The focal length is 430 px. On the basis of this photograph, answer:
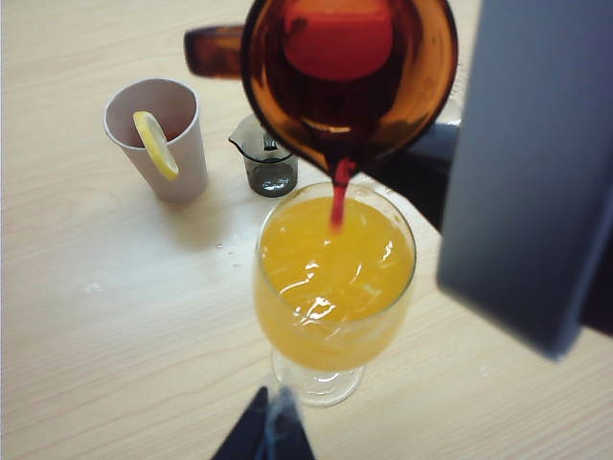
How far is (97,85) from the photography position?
485 millimetres

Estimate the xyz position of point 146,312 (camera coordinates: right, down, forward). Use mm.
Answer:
(-140, 68, 363)

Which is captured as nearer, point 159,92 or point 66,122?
point 159,92

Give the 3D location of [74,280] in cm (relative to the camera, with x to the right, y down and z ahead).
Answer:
(-20.6, 4.2, 37.5)

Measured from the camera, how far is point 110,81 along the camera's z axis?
1.602 feet

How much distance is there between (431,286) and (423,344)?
53mm

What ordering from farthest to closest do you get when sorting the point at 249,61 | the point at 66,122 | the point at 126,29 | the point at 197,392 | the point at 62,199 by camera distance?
the point at 126,29
the point at 66,122
the point at 62,199
the point at 197,392
the point at 249,61

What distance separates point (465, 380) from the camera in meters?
0.343

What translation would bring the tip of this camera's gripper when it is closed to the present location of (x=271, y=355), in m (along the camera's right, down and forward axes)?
(-0.025, 0.061, 0.253)

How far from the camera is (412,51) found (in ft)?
0.417

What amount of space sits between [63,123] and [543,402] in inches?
20.39

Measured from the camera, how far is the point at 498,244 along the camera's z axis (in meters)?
0.063

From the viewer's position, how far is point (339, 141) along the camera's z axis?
139mm

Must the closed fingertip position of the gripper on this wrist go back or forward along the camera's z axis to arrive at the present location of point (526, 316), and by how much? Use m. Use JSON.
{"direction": "back", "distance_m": 0.028}

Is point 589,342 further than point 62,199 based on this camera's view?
No

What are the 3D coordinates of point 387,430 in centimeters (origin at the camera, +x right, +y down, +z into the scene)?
(5.4, 14.8, 32.5)

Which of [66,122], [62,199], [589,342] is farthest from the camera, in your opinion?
[66,122]

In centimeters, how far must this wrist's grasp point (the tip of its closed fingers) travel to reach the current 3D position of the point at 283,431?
1.3

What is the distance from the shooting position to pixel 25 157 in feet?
1.429

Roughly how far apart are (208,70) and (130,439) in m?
0.290

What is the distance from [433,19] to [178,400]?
31.4 cm

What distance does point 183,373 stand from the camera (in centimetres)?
34.1

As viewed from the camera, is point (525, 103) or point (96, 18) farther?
point (96, 18)

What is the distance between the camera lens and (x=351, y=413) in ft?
1.082

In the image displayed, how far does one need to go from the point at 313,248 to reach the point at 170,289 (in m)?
0.239

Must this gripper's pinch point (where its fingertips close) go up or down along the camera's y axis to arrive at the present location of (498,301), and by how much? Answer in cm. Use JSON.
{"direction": "up", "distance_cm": 2.7}

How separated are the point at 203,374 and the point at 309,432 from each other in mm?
93
